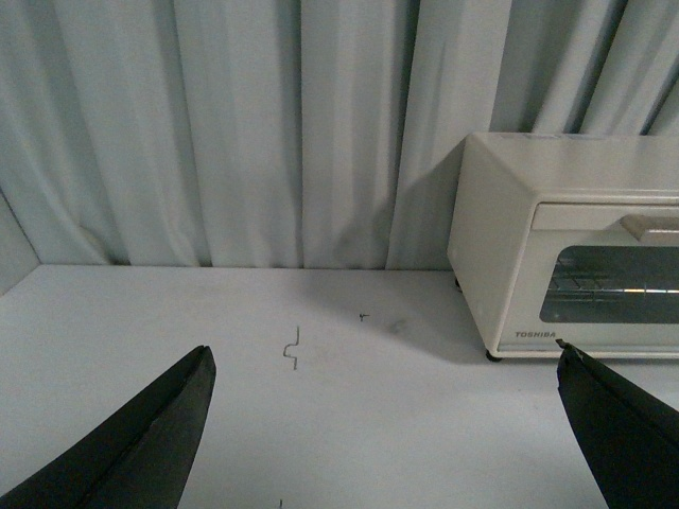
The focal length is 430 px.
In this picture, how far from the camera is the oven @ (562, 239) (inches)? 14.0
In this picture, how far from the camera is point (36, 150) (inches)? 20.2
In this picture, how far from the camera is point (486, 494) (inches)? 13.1
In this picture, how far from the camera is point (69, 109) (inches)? 19.3
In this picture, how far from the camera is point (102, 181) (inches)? 21.3
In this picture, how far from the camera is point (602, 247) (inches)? 14.3
